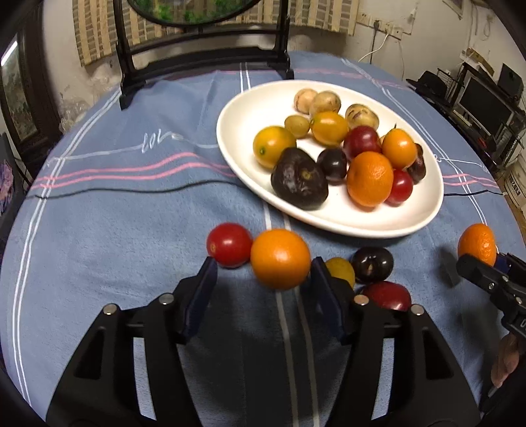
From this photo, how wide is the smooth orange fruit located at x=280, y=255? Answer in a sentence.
It's about 0.034 m across.

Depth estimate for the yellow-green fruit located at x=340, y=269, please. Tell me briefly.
0.115 m from the camera.

